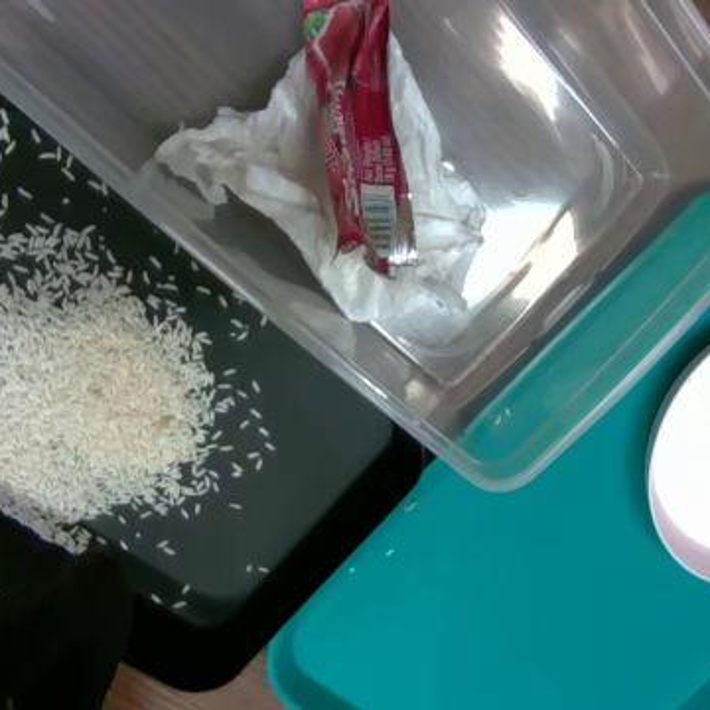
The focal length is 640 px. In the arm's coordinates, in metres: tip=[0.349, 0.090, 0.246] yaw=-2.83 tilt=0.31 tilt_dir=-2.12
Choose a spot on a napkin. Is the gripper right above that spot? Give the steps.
Napkin: at (271, 162)
Where the gripper would land: (327, 308)
Offset right in the image: about -0.023 m
Offset up in the image: about 0.066 m
Image right, in the arm's axes = (cos(yaw), sin(yaw)) = (cos(-2.83), sin(-2.83)) = (-0.952, -0.307)
Image up, in the arm's axes = (-sin(yaw), cos(yaw)) = (0.307, -0.952)
Move = offset right * image right + offset up * image up = -0.023 * (-0.952, -0.307) + 0.066 * (0.307, -0.952) = (0.042, -0.056) m
New position = tip + move = (0.349, 0.090) + (0.042, -0.056) = (0.391, 0.034) m
Length of the move = sqrt(0.042^2 + (-0.056)^2) = 0.070 m
Lined up (within 0.02 m)? 0.070 >= 0.02, so no
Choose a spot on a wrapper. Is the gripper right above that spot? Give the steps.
Wrapper: at (354, 139)
Where the gripper would land: (327, 308)
Offset right in the image: about 0.011 m
Offset up in the image: about 0.076 m
Image right, in the arm's axes = (cos(yaw), sin(yaw)) = (cos(-2.83), sin(-2.83)) = (-0.952, -0.307)
Image up, in the arm's axes = (-sin(yaw), cos(yaw)) = (0.307, -0.952)
Move = offset right * image right + offset up * image up = 0.011 * (-0.952, -0.307) + 0.076 * (0.307, -0.952) = (0.013, -0.076) m
New position = tip + move = (0.349, 0.090) + (0.013, -0.076) = (0.362, 0.014) m
Length of the move = sqrt(0.013^2 + (-0.076)^2) = 0.077 m
Lined up (within 0.02 m)? 0.077 >= 0.02, so no
